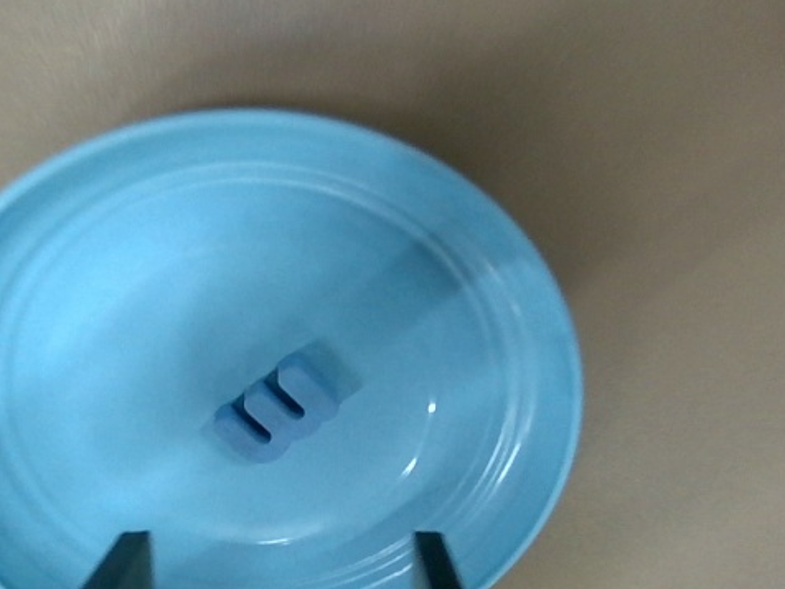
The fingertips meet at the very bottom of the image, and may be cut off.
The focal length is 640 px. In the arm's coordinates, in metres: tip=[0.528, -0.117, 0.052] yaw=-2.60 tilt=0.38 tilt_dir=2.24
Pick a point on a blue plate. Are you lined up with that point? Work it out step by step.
Blue plate: at (37, 330)
Going straight down, the gripper lands at: (281, 444)
Gap right in the picture: about -0.069 m
Gap up in the picture: about 0.044 m
Picture right, in the arm's axes = (cos(yaw), sin(yaw)) = (cos(-2.60), sin(-2.60)) = (-0.857, -0.516)
Picture up, in the arm's axes = (-sin(yaw), cos(yaw)) = (0.516, -0.857)
Move = gap right * picture right + gap up * picture up = -0.069 * (-0.857, -0.516) + 0.044 * (0.516, -0.857) = (0.082, -0.002) m
Goal = tip + move = (0.528, -0.117) + (0.082, -0.002) = (0.610, -0.119) m
Distance to move = sqrt(0.082^2 + (-0.002)^2) = 0.082 m
Lined up (within 0.02 m)? 0.082 >= 0.02, so no
